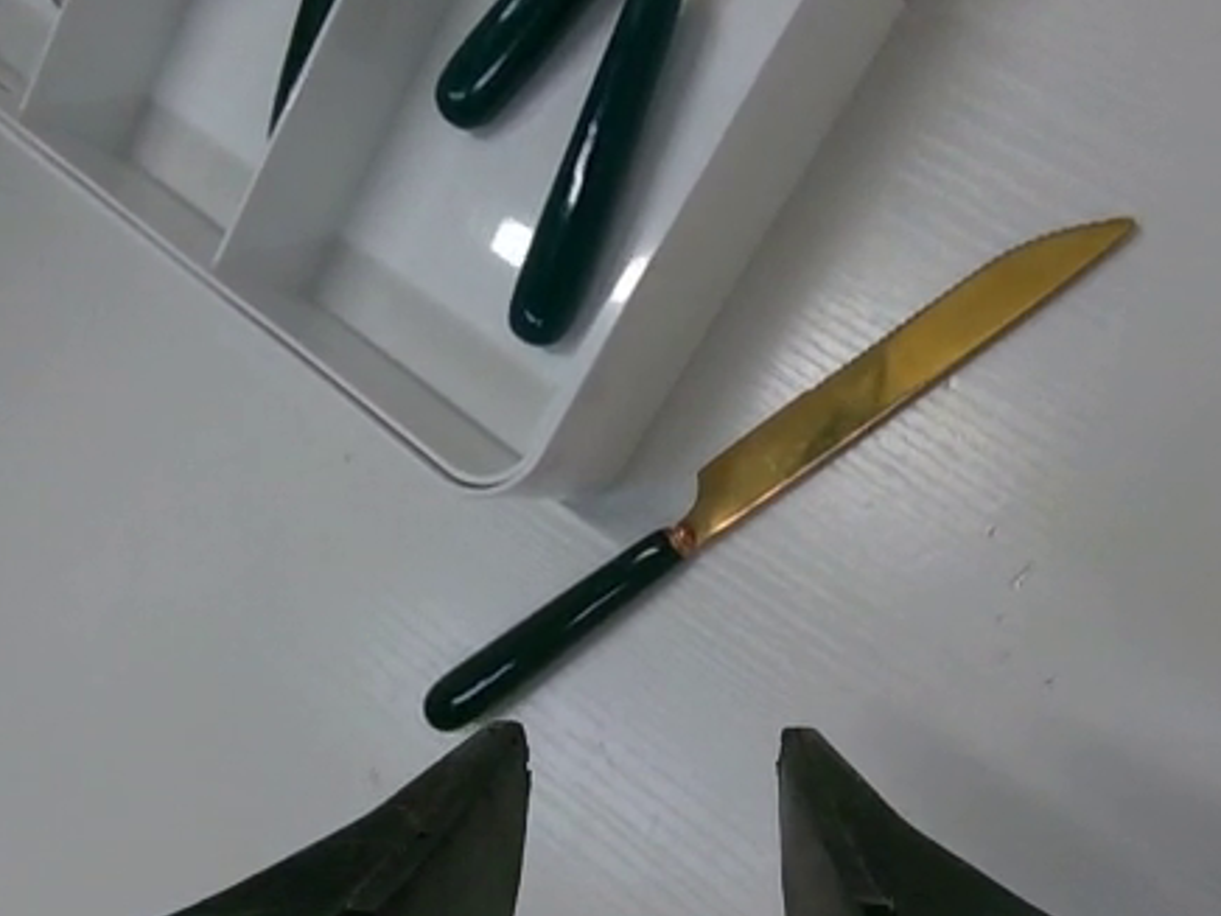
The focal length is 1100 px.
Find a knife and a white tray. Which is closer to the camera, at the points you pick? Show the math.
Knife: pixel (992, 301), depth: about 22.6 cm
White tray: pixel (365, 231), depth: about 28.1 cm
Comparison: 22.6 < 28.1
Answer: knife
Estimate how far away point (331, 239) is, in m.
0.28
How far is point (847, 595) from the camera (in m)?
0.24
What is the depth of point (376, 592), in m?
0.29
